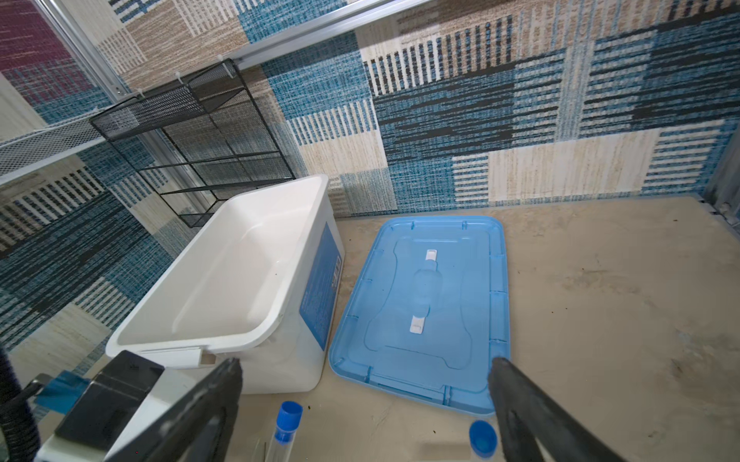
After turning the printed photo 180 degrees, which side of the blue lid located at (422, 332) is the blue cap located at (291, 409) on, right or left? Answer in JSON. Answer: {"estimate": "right"}
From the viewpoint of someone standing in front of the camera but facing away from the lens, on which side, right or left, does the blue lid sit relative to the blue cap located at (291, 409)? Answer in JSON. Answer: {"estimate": "right"}
